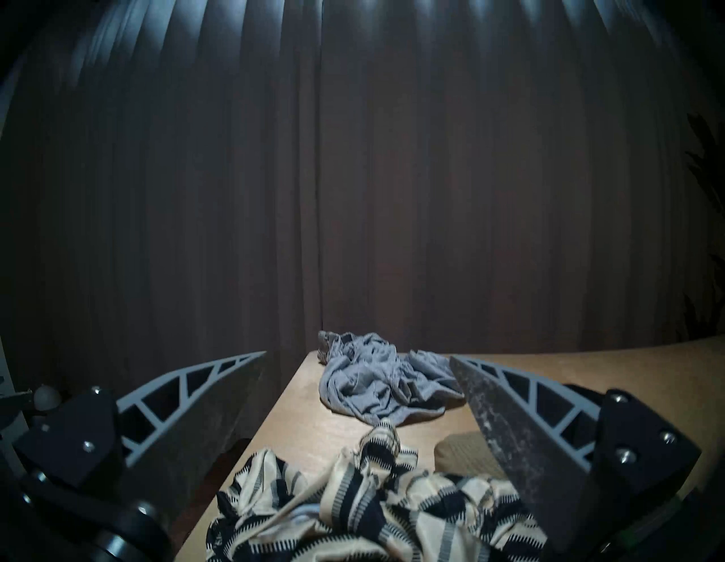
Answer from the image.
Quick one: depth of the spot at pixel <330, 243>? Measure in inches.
Somewhere near 41.5in.
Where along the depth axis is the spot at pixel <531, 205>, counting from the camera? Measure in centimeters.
About 97.0cm.
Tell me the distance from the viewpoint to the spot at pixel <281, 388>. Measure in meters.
It's about 1.147m away.
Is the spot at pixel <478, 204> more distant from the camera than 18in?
yep
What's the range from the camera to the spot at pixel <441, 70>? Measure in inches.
Looks like 38.4in.
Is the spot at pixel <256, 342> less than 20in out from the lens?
nope
